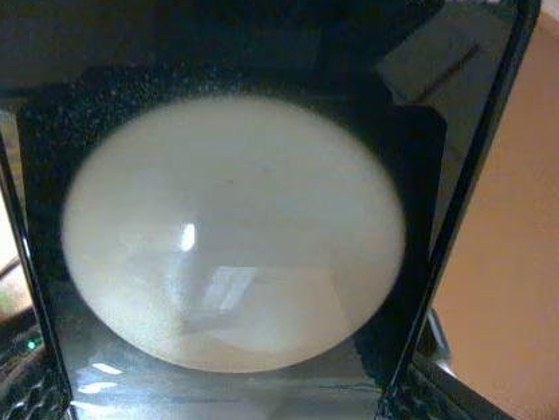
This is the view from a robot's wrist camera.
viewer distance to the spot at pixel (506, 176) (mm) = 833
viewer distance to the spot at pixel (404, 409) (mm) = 93
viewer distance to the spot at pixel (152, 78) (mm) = 59
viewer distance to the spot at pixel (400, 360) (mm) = 88
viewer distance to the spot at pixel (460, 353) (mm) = 902
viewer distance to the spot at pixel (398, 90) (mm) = 63
